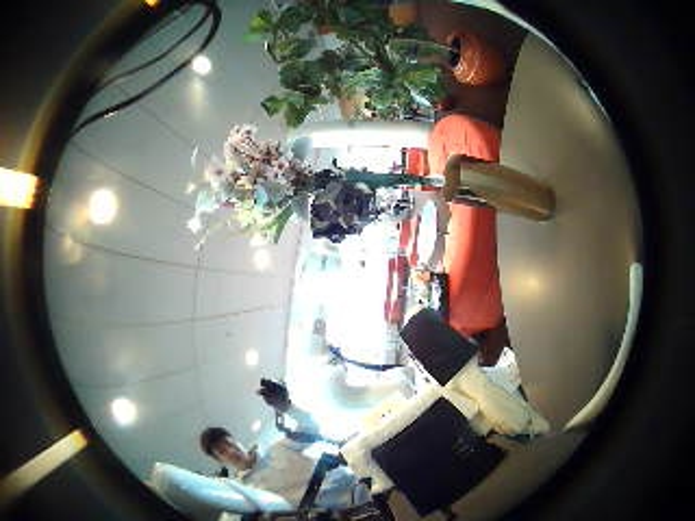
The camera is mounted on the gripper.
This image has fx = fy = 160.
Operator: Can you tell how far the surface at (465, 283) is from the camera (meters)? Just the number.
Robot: 0.852
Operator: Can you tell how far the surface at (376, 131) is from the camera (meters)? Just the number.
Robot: 2.341
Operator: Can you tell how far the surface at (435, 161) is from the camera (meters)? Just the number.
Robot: 1.875
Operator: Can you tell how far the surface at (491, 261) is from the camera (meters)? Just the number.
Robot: 0.764
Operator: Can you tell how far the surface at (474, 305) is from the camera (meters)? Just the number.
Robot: 0.889
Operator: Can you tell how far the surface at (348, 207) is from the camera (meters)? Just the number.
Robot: 0.283
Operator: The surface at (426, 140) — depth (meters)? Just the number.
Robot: 2.174
